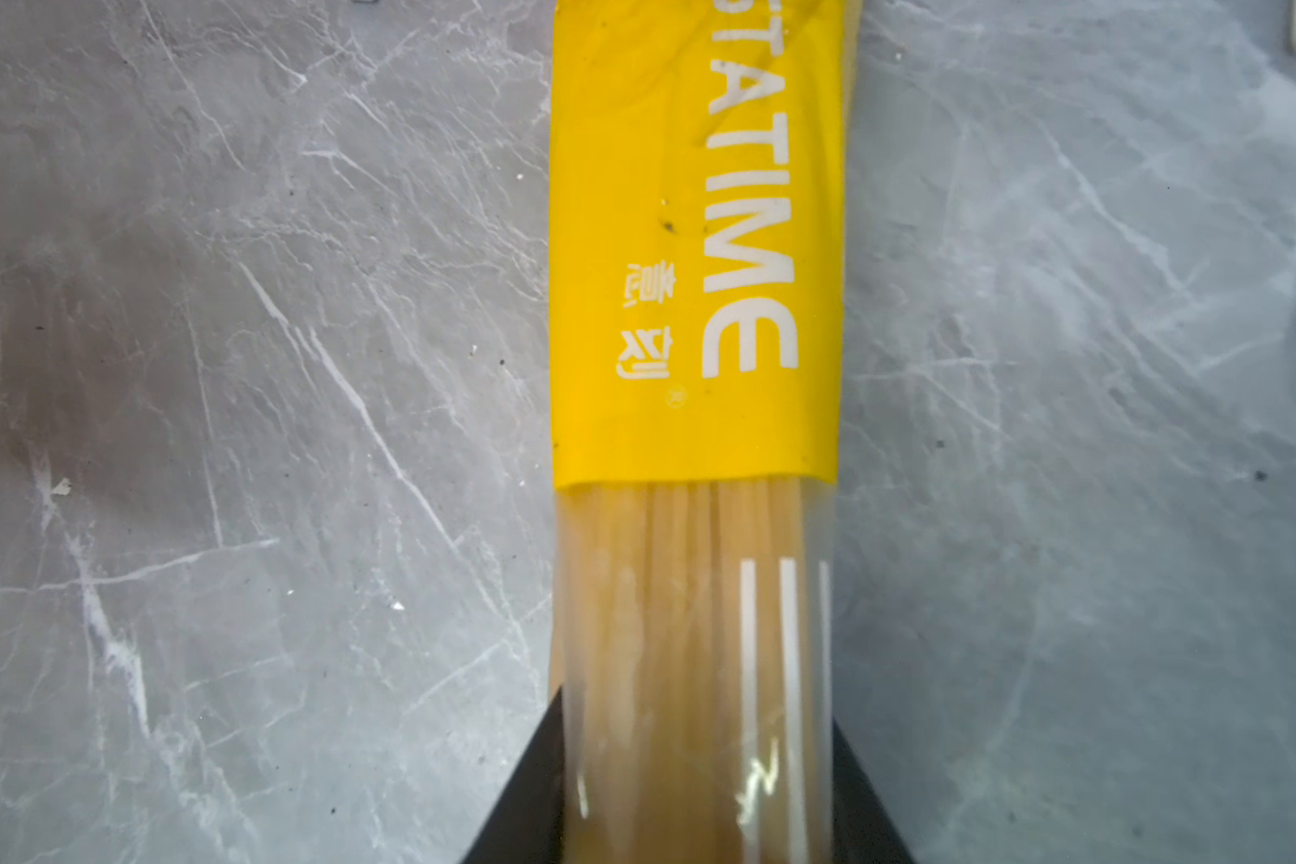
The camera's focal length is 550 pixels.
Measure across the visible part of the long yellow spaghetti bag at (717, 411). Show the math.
Actual span ≈ 5.3 cm
Edges: (554, 411), (837, 412)
Apparent span = √((837 - 554)² + (412 - 411)²) = 283 px
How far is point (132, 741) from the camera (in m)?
0.160
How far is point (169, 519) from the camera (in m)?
0.173
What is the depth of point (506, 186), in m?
0.172
